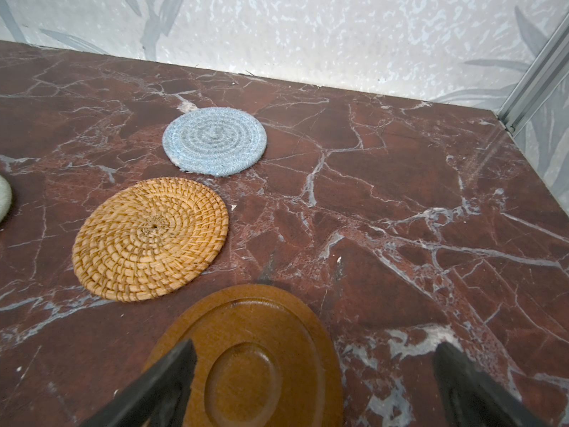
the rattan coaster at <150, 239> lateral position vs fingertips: Left: 11.9cm
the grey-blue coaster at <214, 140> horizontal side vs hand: Left
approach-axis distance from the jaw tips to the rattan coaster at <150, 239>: 9.4cm
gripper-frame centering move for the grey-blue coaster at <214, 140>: Left: 9.9cm and up: 3.9cm
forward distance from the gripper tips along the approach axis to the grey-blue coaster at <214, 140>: 20.3cm
